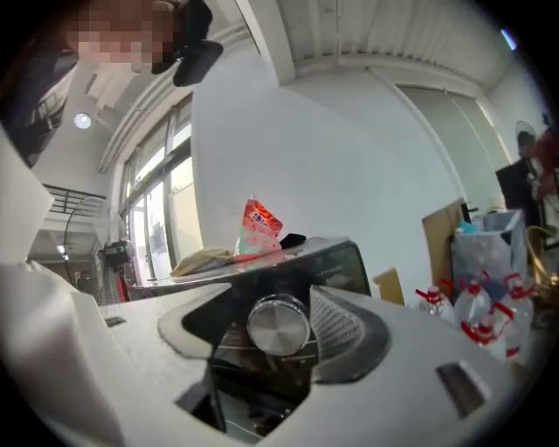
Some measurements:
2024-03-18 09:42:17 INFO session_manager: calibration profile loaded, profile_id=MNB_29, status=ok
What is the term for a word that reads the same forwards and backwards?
A palindrome
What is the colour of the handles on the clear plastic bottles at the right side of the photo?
The handles on the bottles are red.
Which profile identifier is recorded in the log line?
The recorded profile identifier is MNB_29.
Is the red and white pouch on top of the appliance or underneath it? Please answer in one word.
Top
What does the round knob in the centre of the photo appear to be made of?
Brushed metal
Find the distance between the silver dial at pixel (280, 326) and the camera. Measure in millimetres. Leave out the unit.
99
